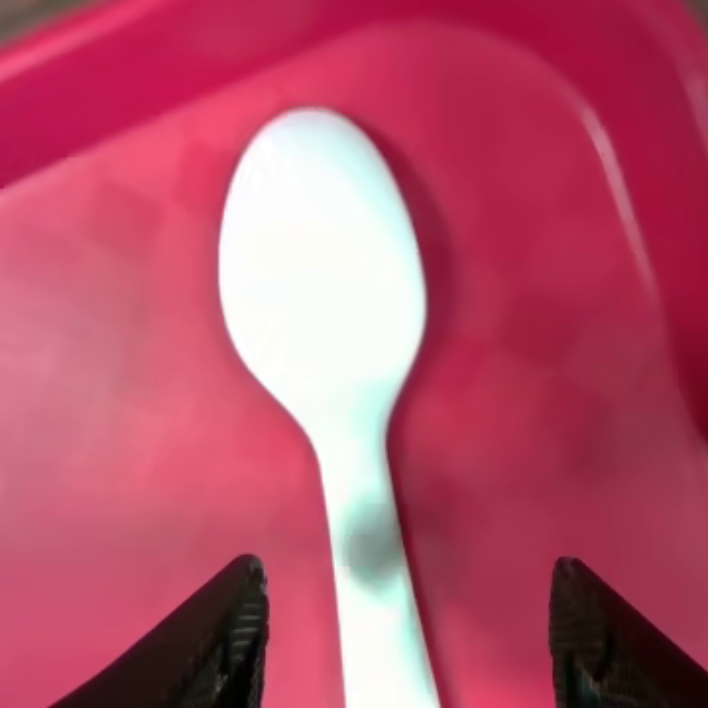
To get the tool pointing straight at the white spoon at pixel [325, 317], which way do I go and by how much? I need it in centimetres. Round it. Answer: That's 1cm left and 3cm up.
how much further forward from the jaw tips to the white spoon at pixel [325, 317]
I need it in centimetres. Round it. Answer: The white spoon at pixel [325, 317] is 3cm ahead.
